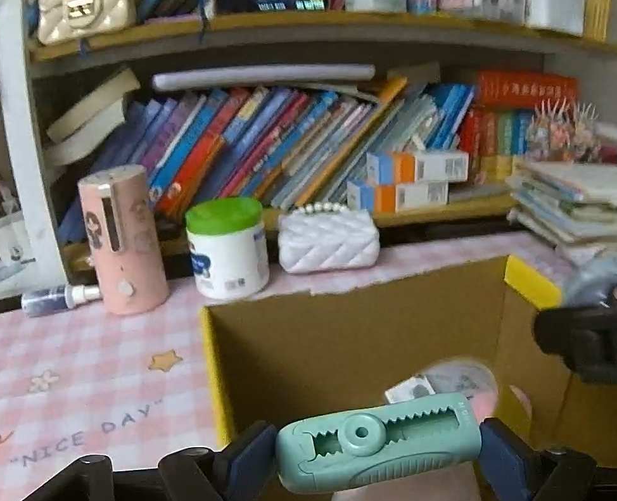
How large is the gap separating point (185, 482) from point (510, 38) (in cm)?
75.3

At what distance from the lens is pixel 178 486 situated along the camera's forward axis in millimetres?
82

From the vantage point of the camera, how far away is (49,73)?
55.7cm

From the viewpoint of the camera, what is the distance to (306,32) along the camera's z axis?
63.1 centimetres

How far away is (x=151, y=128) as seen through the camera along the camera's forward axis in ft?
2.058

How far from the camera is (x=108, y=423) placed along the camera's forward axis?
368 mm

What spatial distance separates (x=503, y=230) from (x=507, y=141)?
0.196m

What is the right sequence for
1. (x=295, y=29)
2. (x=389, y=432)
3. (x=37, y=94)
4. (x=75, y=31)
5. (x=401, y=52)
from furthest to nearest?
(x=401, y=52) → (x=295, y=29) → (x=37, y=94) → (x=75, y=31) → (x=389, y=432)

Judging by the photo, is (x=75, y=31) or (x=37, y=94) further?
(x=37, y=94)

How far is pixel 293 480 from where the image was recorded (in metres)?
0.121

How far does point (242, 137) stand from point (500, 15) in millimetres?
400

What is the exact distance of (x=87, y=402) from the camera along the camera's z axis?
0.394 metres

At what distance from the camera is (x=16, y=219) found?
68.8cm

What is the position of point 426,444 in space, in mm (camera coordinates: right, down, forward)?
(33, 55, 124)

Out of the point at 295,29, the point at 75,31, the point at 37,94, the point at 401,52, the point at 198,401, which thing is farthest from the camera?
the point at 401,52

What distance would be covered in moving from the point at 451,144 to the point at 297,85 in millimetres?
263

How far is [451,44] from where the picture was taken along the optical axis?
2.458 feet

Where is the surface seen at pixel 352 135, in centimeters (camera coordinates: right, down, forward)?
(6.1, -16.9, 67.8)

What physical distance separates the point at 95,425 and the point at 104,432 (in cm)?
1.5

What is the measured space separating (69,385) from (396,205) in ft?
1.610

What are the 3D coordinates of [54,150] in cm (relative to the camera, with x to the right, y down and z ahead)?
(-34.0, -14.1, 55.8)

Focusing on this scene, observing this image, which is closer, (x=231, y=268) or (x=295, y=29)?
(x=231, y=268)

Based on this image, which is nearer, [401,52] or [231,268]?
[231,268]
